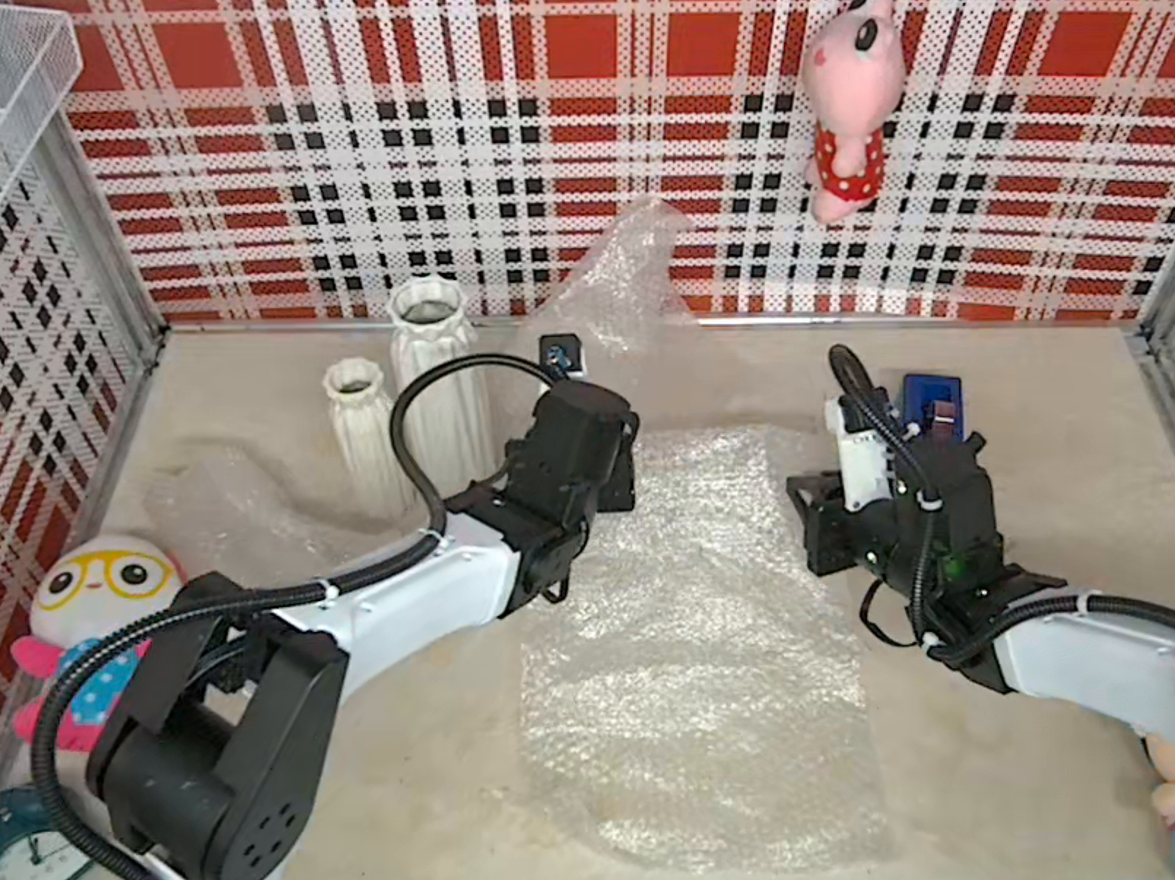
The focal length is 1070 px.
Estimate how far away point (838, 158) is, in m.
0.970
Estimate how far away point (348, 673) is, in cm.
50.4
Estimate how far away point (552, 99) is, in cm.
105.7
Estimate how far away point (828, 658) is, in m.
0.944
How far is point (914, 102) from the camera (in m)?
1.074
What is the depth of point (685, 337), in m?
1.221
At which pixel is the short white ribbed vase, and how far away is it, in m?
(358, 387), 0.960 m
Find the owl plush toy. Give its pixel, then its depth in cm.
(105, 585), 93.1 cm
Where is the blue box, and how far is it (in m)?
(940, 404), 1.072 m
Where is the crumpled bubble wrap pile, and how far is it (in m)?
(631, 315), 1.193 m
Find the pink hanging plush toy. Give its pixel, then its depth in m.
(853, 63), 0.917 m
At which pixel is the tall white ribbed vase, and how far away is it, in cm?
(428, 310), 97.0 cm
